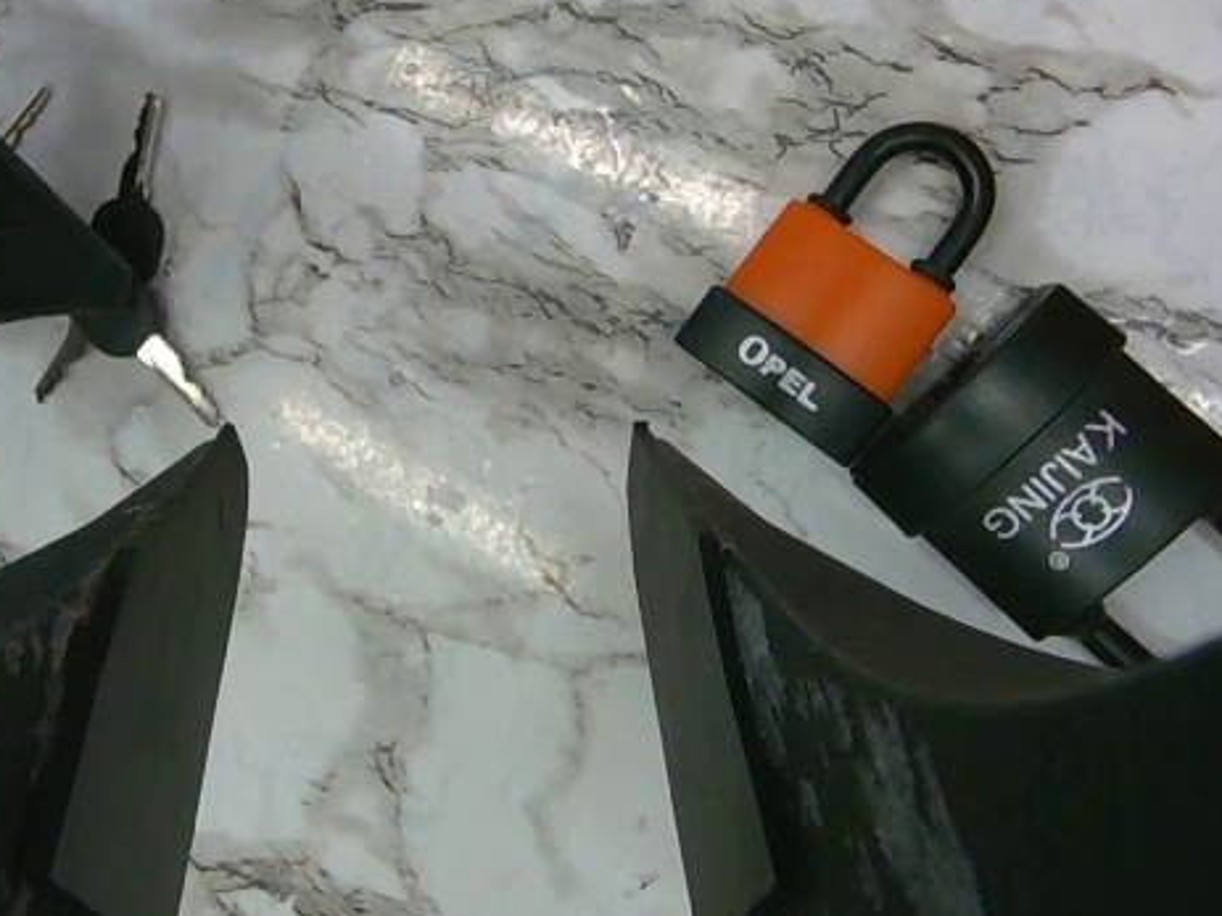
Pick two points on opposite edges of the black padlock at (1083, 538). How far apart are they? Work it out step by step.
Real size ≈ 5.1 cm
Edges: (1008, 614), (1202, 420)
Size in the image = √((1202 - 1008)² + (614 - 420)²) = 274 px
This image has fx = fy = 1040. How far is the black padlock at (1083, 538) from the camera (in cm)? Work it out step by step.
Distance = focal length · real size / size in the image = 1040 · 5.1 / 274 = 19.4 cm
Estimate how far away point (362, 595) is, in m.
0.275
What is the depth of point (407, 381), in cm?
27.2
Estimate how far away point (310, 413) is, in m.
0.282
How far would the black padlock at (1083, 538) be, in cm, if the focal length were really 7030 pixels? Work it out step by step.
Distance = focal length · real size / size in the image = 7030 · 5.1 / 274 = 130.9 cm
